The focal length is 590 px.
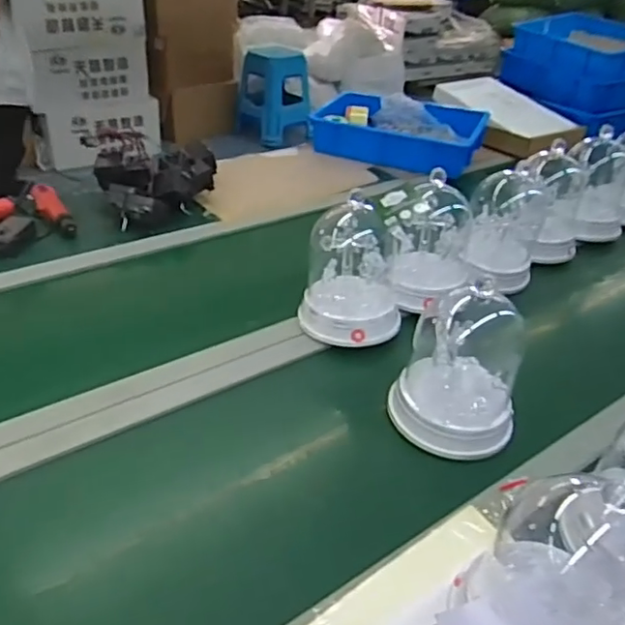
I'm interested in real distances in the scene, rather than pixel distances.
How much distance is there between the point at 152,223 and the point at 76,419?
1.705 ft

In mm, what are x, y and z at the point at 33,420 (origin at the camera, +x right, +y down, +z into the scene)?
(-335, 129, 698)

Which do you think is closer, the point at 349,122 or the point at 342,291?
the point at 342,291

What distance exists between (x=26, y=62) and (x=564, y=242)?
62.50 inches

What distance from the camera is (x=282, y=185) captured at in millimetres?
1313

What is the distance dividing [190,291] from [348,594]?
80.5cm

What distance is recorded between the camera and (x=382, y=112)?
1.603 metres

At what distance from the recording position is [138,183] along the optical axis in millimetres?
1121

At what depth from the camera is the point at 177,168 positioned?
1.139 metres

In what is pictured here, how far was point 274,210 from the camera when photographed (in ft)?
3.897

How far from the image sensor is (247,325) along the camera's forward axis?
126.1 centimetres

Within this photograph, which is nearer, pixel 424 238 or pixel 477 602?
pixel 477 602

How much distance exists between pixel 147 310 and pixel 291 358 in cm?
52.1

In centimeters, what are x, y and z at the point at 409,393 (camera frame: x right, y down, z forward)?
(12.1, 10.1, 74.1)

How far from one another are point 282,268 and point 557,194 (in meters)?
0.547

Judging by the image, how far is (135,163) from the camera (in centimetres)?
112.2

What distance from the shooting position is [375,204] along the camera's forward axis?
0.809 meters

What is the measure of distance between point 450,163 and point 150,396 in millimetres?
957

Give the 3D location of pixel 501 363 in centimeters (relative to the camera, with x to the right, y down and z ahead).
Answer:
(22.9, 6.1, 72.0)

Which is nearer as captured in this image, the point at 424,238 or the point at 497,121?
the point at 424,238

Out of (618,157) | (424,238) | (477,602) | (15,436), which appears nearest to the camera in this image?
(477,602)

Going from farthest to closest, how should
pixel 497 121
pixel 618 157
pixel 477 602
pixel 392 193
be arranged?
pixel 497 121 → pixel 618 157 → pixel 392 193 → pixel 477 602

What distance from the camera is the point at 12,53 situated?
1708mm
